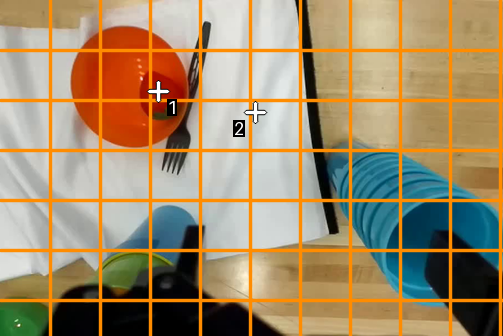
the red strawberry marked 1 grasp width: 4.5 centimeters.
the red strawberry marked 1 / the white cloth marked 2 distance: 10.8 centimeters.
